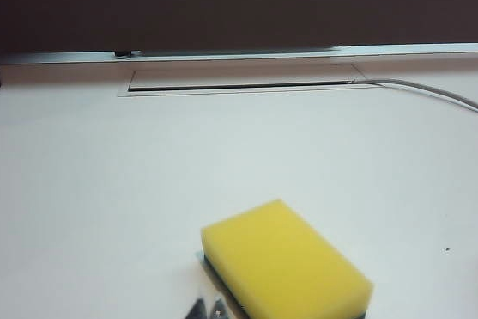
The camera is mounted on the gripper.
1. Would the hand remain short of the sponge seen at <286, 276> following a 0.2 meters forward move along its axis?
No
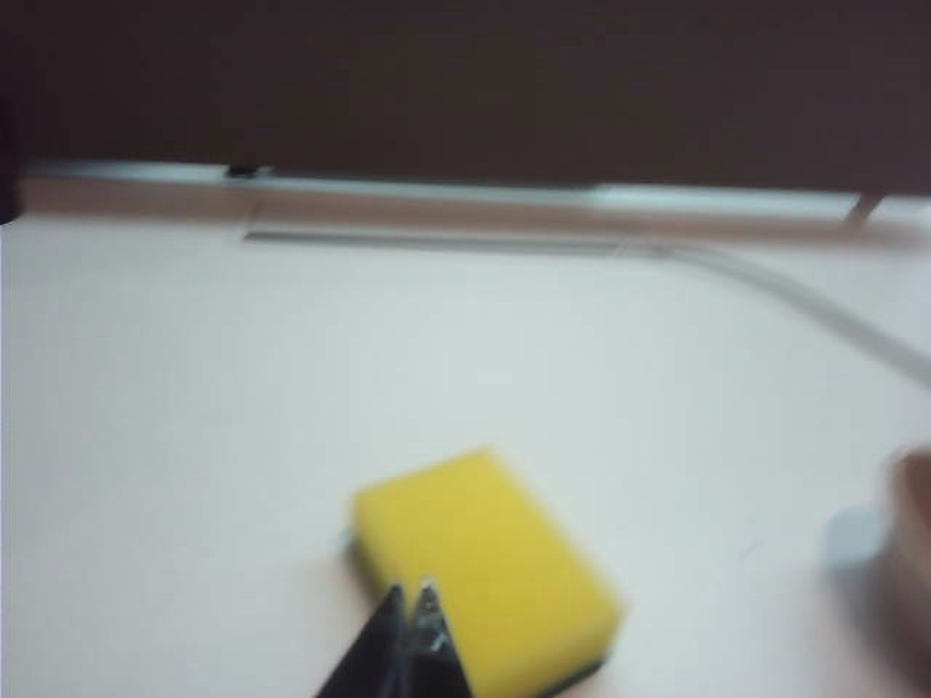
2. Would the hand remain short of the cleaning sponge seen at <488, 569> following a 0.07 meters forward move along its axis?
Yes
